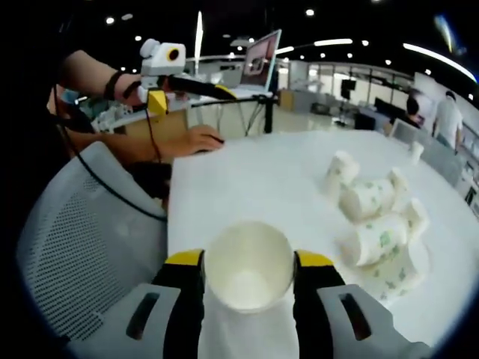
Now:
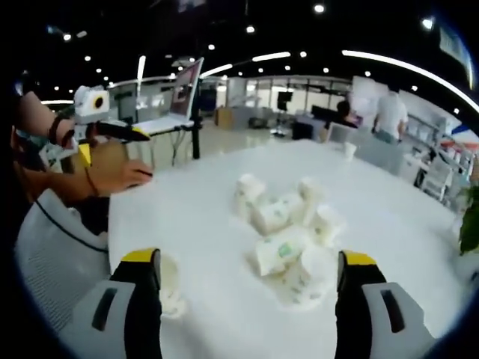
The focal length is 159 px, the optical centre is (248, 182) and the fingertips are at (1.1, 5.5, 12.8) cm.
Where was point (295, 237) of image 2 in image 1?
[394, 227]
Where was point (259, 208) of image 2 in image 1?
[355, 190]
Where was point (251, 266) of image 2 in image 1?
[341, 254]
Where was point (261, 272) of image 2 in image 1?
[358, 261]
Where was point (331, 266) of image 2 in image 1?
[424, 261]
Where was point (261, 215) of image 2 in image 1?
[358, 198]
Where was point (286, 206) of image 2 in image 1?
[380, 193]
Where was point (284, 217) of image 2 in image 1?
[377, 204]
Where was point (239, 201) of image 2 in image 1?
[331, 180]
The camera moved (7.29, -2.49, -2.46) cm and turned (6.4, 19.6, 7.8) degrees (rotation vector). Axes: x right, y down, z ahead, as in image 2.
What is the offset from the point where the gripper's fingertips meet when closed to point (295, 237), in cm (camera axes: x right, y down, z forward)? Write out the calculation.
In image 1: (394, 227)
Lens distortion: too large to triangulate
Depth by eye: about 20.4 cm
Right of the camera: about 6.5 cm
Down from the camera: about 7.7 cm
Offset = (right, down, depth) - fingertips = (6.5, 7.7, 20.4) - (1.1, 5.5, 12.8) = (5.4, 2.2, 7.6) cm
Would closing now pinch that exact spot? no
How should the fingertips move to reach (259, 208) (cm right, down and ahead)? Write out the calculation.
In image 1: (355, 190)
Lens distortion: too large to triangulate
Depth by eye: about 27.9 cm
Right of the camera: about 2.0 cm
Down from the camera: about 4.7 cm
Offset = (right, down, depth) - fingertips = (2.0, 4.7, 27.9) - (1.1, 5.5, 12.8) = (0.9, -0.8, 15.1) cm
Would closing now pinch that exact spot? no
